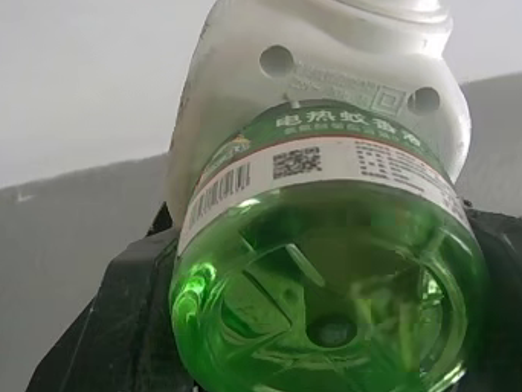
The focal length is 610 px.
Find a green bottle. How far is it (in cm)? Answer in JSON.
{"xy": [328, 284], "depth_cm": 7.6}
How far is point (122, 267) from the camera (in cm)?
8.1
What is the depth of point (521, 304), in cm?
7.0
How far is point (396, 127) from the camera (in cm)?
8.2
